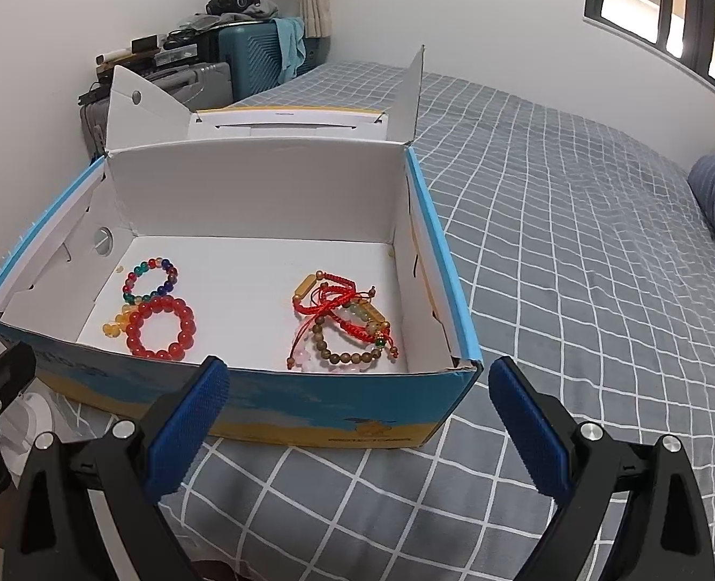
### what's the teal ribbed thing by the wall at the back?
It looks like a hard-shell suitcase.

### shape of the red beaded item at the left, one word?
Round

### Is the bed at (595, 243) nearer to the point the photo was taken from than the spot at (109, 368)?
no

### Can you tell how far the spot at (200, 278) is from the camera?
31.3 cm

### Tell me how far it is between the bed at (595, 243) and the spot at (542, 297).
21.6 cm

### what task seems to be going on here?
The gripper seems to be picking up or sorting beaded bracelets in an open cardboard box.

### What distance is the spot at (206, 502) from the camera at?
17.8 cm

